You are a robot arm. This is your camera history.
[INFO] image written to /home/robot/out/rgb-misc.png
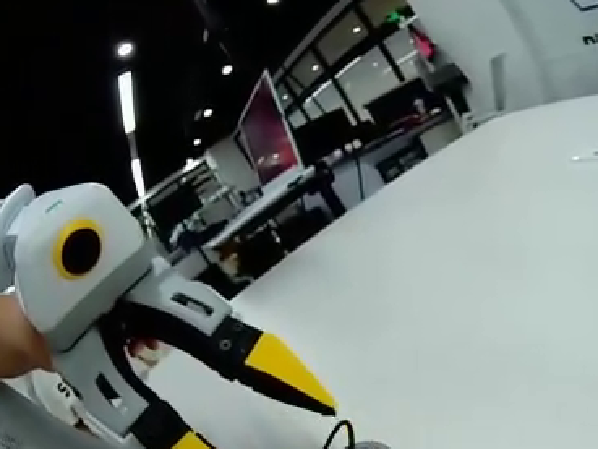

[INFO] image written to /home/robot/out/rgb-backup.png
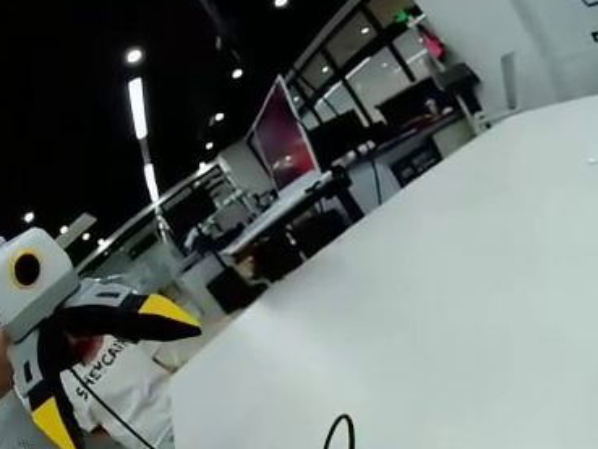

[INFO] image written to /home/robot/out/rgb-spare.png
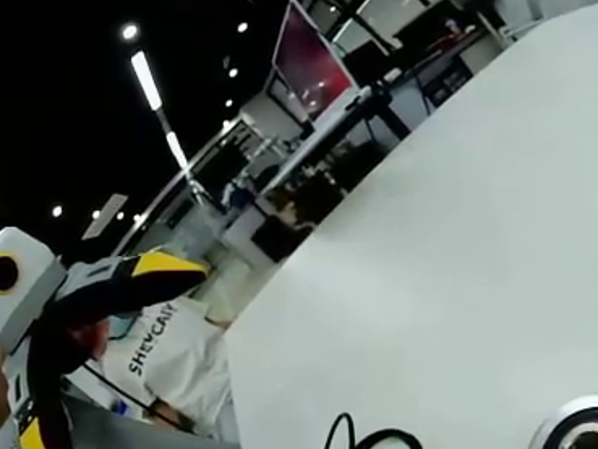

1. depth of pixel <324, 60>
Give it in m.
0.613 meters
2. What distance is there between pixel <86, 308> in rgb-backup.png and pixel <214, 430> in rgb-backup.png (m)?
0.170 meters
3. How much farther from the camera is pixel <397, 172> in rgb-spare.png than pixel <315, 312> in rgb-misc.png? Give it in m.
0.127 meters
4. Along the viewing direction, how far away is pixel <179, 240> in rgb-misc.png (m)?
3.517 meters
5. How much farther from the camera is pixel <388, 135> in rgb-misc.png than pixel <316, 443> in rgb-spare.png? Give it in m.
1.952 meters
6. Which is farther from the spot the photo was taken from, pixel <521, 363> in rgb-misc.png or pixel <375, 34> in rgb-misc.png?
Pixel <375, 34> in rgb-misc.png
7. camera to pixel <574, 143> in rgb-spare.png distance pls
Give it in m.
0.202 meters
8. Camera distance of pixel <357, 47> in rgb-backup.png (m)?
3.468 meters
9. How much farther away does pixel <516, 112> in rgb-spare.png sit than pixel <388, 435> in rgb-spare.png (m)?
0.192 meters
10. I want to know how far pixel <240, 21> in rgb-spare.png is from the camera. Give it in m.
3.296 meters
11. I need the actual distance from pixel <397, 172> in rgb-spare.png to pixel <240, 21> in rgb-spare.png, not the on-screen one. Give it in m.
3.675 meters
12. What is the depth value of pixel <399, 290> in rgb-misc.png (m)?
0.288 meters
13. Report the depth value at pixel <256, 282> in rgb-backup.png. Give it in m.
3.513 meters
